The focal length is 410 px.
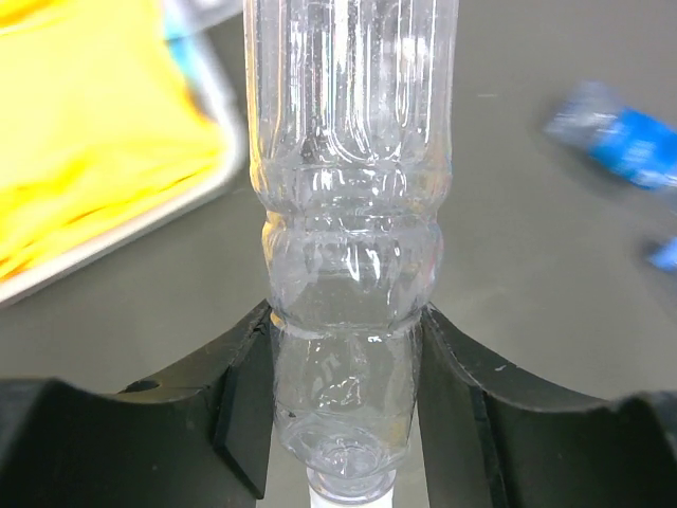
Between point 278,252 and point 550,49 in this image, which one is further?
point 550,49

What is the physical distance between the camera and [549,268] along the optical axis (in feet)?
1.312

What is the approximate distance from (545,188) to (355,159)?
35.8cm

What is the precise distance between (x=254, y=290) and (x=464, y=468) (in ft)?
1.169

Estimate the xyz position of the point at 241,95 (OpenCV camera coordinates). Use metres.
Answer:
(-0.111, -0.173, 0.448)

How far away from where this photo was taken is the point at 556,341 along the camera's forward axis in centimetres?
38.8

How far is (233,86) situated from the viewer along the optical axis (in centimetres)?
45.2

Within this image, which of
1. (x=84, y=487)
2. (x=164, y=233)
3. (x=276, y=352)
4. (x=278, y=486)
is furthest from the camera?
(x=164, y=233)

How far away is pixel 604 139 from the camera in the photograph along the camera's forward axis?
1.187 ft

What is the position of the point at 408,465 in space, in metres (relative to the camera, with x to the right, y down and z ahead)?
(0.060, 0.193, 0.377)

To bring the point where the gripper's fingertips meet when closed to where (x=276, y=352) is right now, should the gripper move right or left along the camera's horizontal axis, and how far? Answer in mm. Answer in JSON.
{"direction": "left", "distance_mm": 21}

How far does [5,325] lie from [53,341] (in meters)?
0.056

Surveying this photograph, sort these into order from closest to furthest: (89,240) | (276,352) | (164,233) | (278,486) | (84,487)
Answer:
(84,487)
(276,352)
(89,240)
(278,486)
(164,233)

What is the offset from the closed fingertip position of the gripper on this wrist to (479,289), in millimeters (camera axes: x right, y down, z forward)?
(131, 15, 251)

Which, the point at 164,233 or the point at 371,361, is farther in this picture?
the point at 164,233

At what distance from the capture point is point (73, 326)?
1.368 feet

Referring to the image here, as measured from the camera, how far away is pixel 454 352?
3.68 inches

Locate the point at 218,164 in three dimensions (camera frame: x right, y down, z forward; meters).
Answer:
(-0.099, -0.071, 0.325)

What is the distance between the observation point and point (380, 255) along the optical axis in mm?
122

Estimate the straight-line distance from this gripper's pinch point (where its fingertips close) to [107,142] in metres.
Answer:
0.270

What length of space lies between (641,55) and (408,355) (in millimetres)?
487

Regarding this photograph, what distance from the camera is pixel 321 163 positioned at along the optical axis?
12.1 centimetres

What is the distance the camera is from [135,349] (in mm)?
409

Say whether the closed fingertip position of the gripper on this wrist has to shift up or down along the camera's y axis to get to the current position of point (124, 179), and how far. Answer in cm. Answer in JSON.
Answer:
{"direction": "up", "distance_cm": 7.4}

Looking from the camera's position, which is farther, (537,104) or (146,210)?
(537,104)

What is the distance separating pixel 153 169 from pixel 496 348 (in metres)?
0.336

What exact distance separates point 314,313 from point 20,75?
0.374 metres
